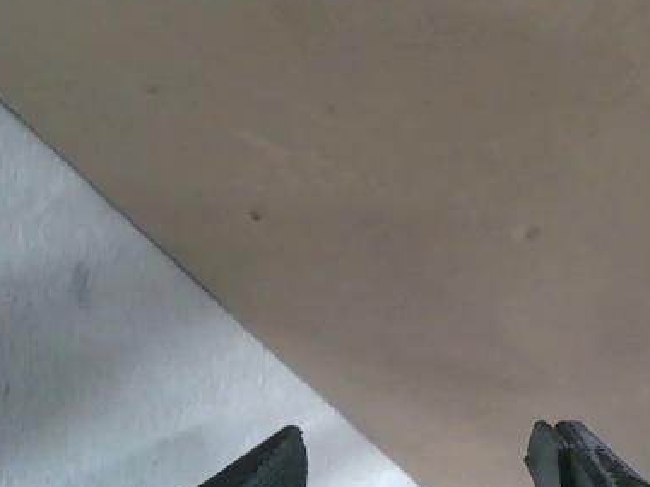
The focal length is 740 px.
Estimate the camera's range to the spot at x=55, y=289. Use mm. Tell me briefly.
From the lens, the spot at x=55, y=289 is about 172 millimeters away.
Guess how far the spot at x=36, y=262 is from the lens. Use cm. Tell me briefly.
The spot at x=36, y=262 appears at a camera distance of 17.0 centimeters.
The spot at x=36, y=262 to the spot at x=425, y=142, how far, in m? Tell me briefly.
From the spot at x=36, y=262 to the spot at x=425, y=142 it is 0.098 meters.
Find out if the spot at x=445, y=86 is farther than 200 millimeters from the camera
nope
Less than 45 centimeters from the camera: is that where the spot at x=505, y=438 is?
yep
